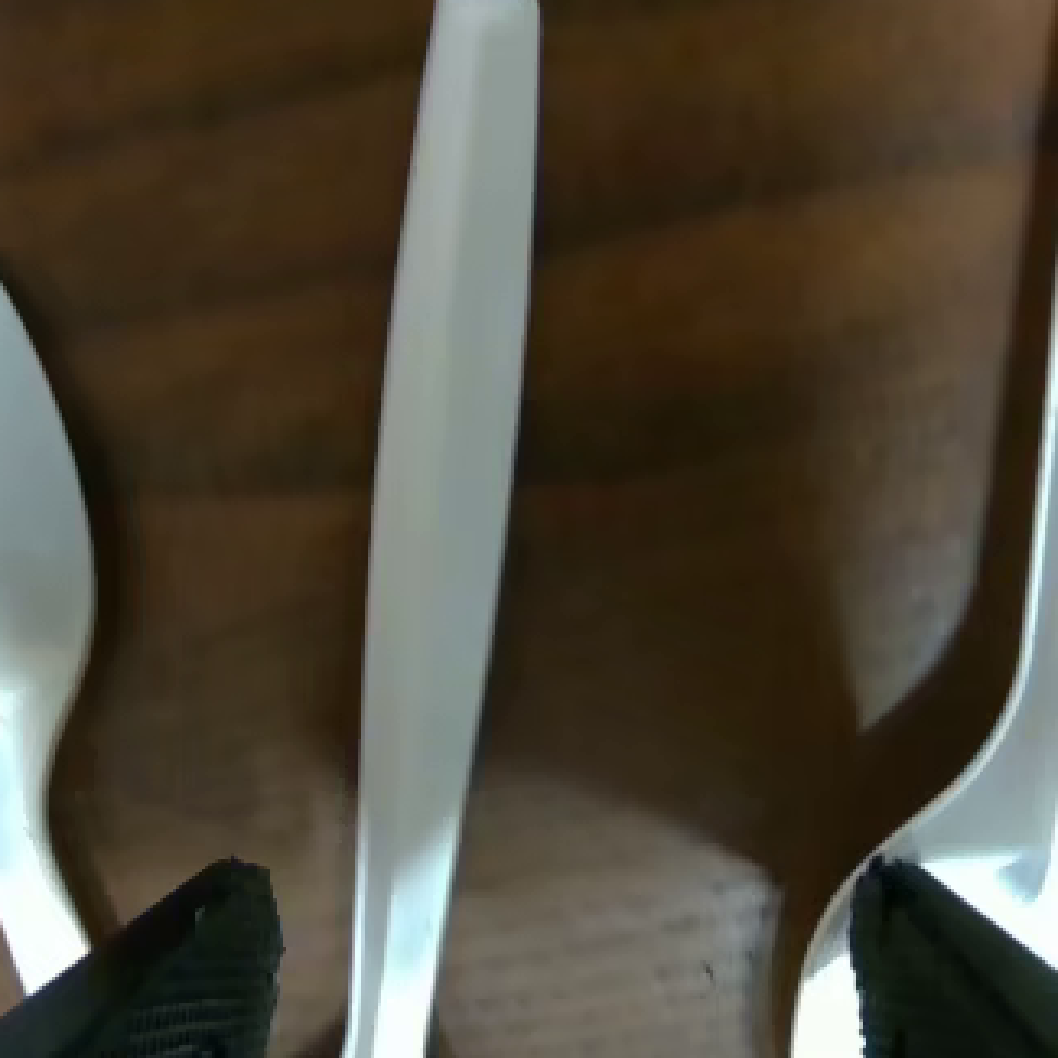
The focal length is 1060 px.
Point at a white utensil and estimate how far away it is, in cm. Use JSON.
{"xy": [460, 294], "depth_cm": 8.9}
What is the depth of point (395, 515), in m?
0.095
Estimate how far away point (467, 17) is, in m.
0.083
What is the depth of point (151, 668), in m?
0.103
